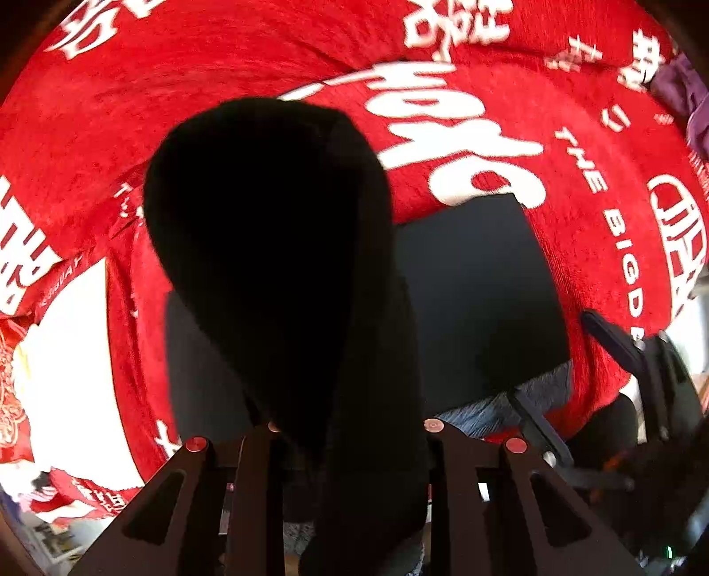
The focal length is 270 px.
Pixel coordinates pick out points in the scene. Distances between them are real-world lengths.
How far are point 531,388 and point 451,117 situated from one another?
279mm

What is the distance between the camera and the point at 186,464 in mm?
57

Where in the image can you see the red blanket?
(176, 89)

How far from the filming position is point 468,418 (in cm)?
16.9

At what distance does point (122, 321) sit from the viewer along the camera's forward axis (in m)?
0.276

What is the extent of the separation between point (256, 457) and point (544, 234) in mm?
263

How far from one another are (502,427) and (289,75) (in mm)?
447

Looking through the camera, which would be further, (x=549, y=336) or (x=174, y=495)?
(x=549, y=336)

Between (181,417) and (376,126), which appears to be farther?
(376,126)

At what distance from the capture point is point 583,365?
0.595 feet

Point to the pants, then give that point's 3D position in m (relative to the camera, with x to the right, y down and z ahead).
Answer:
(477,300), at (0.077, 0.000, 0.164)

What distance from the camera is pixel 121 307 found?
0.921ft

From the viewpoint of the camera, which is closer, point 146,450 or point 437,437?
point 437,437

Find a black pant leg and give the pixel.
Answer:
(274, 248)

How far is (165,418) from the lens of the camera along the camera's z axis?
9.00 inches

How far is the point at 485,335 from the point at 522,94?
354 mm

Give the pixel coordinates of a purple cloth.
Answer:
[683, 97]

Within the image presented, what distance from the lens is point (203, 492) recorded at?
5.1 cm

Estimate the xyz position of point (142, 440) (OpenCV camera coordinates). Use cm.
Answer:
(-28.0, 18.2, 24.1)

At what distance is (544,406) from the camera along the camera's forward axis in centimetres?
16.6

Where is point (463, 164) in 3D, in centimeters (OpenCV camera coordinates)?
(10.1, -13.1, 22.4)
